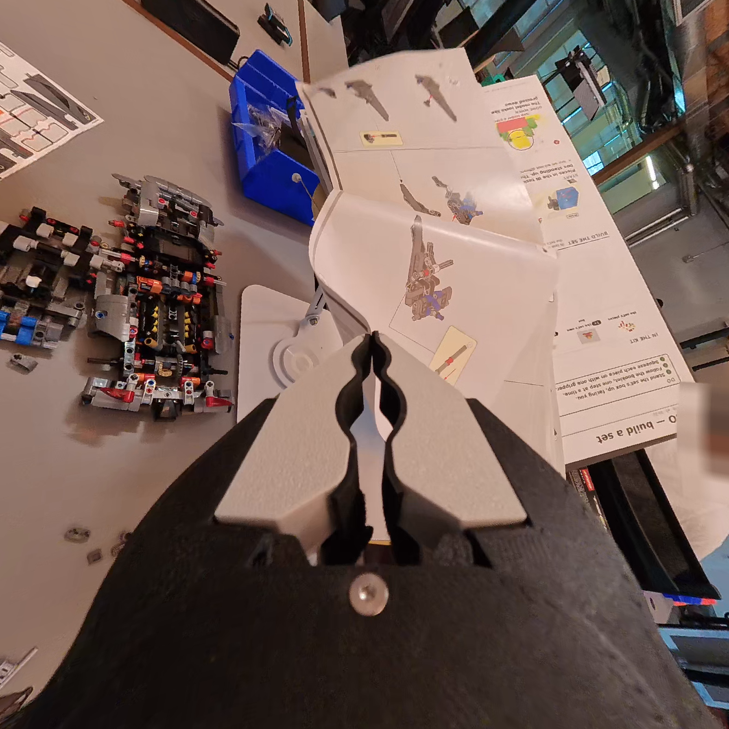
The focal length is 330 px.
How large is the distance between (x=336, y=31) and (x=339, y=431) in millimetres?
1488

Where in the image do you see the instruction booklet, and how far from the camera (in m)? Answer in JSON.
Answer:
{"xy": [440, 268], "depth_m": 0.241}

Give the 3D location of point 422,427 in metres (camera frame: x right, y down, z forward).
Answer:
(0.015, 0.016, 0.084)

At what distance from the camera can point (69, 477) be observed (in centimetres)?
26.8

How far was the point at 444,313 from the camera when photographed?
246mm

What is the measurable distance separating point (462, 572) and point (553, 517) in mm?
25

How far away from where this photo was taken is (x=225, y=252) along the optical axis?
1.488 ft

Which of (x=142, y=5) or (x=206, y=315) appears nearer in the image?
(x=206, y=315)

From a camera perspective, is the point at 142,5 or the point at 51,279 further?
the point at 142,5

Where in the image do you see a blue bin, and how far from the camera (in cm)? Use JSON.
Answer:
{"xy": [269, 158], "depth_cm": 45.3}

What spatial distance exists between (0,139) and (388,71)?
0.38 meters

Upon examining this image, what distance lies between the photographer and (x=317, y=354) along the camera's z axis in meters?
0.49

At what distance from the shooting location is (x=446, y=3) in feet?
4.01

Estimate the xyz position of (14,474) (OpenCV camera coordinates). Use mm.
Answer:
(-260, 82, 248)

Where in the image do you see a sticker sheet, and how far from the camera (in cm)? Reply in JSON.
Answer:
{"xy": [24, 116], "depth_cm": 34.7}

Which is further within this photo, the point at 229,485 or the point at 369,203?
the point at 369,203

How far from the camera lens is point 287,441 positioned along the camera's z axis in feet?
0.27

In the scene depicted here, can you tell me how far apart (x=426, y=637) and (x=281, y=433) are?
52 millimetres

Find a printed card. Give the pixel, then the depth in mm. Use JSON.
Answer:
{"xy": [607, 357], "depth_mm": 309}

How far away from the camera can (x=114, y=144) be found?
15.88 inches

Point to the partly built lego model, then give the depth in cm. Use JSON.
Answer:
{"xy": [159, 298], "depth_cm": 34.1}

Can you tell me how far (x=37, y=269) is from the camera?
29.9 centimetres
